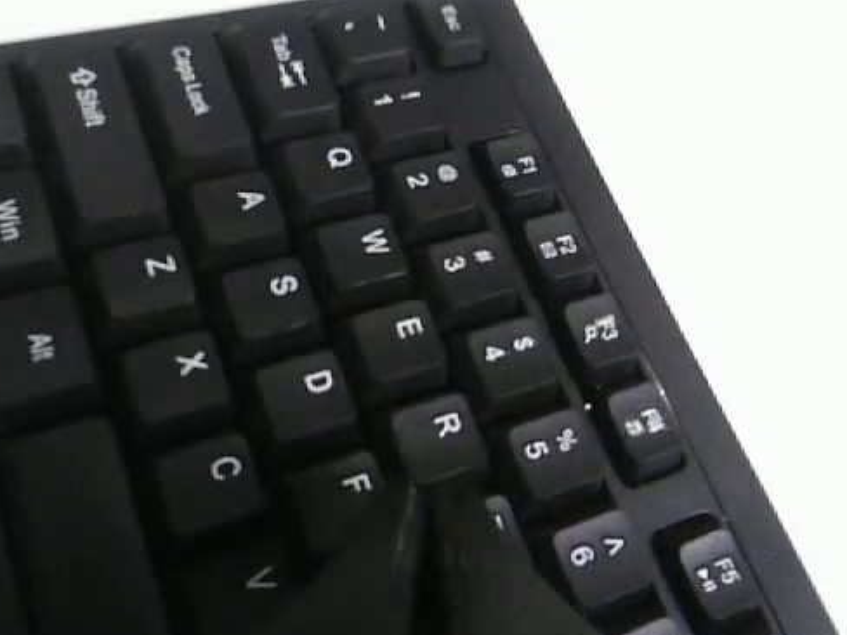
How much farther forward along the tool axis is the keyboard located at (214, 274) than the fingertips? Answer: Approximately 45 mm
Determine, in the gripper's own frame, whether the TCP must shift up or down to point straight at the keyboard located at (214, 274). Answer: Up
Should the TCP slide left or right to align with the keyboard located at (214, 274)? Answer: Left
